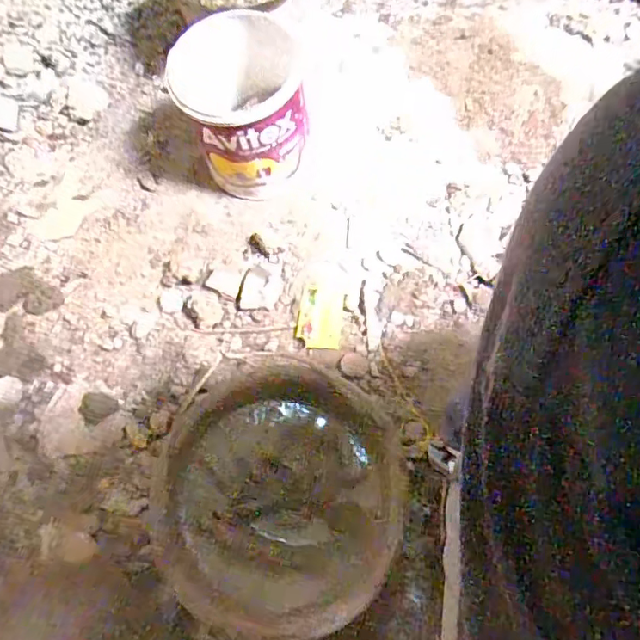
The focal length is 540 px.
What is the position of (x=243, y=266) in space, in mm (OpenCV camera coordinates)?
(-117, -82, 834)

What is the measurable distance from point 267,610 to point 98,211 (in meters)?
0.66

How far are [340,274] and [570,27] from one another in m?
0.71

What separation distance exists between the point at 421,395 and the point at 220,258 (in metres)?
0.37

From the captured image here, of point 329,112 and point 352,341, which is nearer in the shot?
point 352,341

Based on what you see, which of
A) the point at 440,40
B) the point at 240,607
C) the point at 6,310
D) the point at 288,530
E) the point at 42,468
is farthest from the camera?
the point at 440,40

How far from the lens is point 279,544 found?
1.735 feet

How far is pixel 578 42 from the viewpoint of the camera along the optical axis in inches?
40.55

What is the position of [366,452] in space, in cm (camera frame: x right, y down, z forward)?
(4.9, 14.0, 57.6)

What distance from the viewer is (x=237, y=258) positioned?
33.20 inches

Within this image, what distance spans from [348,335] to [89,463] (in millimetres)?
375

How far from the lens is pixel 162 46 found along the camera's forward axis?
1.08 m

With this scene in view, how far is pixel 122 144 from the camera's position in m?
0.94

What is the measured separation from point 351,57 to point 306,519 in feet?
2.61

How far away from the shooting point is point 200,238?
2.829ft

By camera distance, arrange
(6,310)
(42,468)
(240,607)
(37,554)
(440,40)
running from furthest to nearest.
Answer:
(440,40), (6,310), (42,468), (37,554), (240,607)

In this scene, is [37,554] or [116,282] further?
[116,282]

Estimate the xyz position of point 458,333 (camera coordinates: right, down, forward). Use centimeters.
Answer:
(19.5, 1.9, 77.0)

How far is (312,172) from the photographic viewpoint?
34.56 inches

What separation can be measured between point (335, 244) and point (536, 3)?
0.71m

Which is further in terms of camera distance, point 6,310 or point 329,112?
point 329,112

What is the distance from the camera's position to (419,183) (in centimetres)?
88.0

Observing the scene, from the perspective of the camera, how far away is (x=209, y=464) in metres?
0.56
